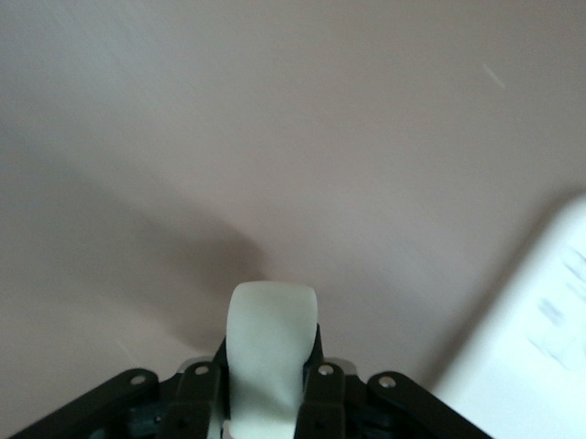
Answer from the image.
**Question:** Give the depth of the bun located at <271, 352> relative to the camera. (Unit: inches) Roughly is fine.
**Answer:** 5 inches

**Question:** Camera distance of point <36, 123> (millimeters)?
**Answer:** 163 millimeters

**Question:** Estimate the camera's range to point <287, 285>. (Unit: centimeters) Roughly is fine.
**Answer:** 14 centimeters

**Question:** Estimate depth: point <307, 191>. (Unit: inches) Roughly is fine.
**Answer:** 8 inches

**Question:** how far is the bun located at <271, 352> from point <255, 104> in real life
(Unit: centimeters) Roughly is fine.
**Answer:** 12 centimeters

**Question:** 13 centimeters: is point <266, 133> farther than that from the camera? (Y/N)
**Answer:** Y

